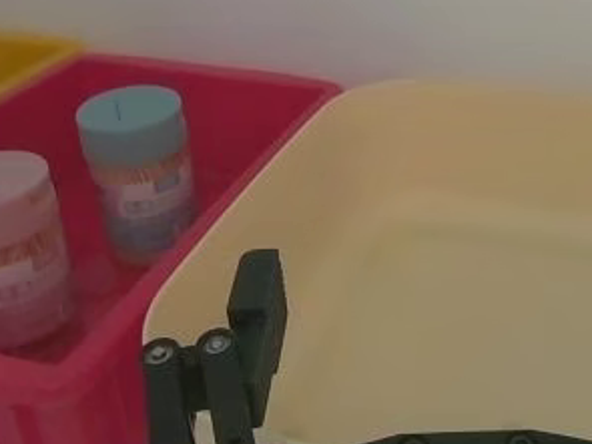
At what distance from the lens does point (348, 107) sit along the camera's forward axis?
0.41 metres

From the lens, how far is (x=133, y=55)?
527mm

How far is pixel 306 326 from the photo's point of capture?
370mm

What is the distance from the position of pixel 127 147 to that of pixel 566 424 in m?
0.23

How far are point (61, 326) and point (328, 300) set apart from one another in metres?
0.12

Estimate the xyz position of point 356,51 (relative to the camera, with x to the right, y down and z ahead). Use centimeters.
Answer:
(3.6, -10.1, 46.2)

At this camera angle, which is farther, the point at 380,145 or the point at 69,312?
the point at 380,145

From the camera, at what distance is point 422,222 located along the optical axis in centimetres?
42.6

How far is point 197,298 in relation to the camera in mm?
285

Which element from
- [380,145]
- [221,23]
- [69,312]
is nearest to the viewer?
[69,312]

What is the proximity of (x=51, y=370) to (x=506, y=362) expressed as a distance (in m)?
0.18

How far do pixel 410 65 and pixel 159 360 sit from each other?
0.33m

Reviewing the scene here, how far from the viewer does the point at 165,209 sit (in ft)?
1.32

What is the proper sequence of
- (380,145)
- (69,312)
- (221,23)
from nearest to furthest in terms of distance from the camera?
(69,312), (380,145), (221,23)

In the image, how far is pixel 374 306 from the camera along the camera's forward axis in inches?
14.93

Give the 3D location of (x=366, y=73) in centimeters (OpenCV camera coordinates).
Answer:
(4.2, -8.9, 46.7)

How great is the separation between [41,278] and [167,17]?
0.708 feet

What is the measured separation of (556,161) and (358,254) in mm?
114

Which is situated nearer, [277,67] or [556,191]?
[556,191]

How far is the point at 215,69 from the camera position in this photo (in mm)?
455

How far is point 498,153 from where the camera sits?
0.41m

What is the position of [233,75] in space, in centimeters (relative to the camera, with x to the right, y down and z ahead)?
(-3.4, -8.3, 44.7)
